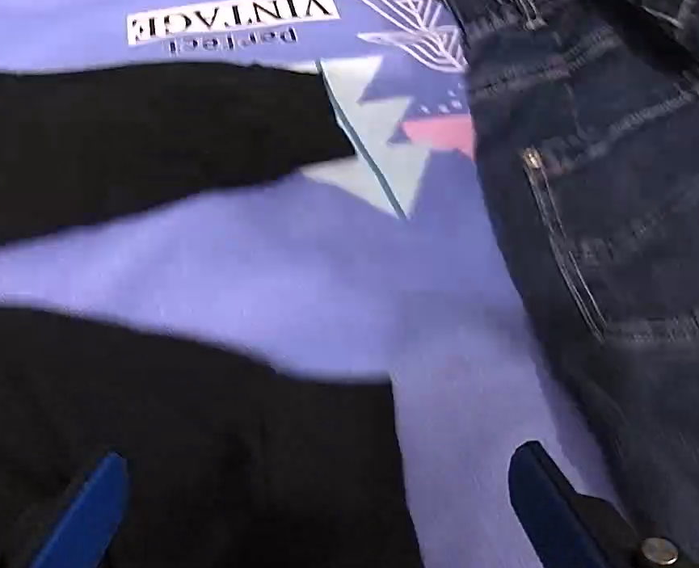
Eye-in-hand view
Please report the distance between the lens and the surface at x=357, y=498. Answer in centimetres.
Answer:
15.0 centimetres
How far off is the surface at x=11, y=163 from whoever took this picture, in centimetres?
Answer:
24.4 centimetres
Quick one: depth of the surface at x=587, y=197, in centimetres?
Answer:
21.1 centimetres
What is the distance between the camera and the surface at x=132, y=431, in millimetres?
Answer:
153 millimetres
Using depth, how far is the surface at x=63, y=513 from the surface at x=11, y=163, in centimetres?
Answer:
25.5 centimetres
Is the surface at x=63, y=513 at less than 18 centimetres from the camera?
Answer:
yes
